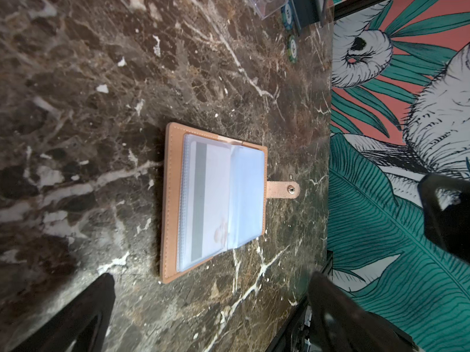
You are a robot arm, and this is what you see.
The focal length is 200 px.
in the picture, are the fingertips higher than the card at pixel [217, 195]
no

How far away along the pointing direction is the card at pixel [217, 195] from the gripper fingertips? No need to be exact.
~8 cm

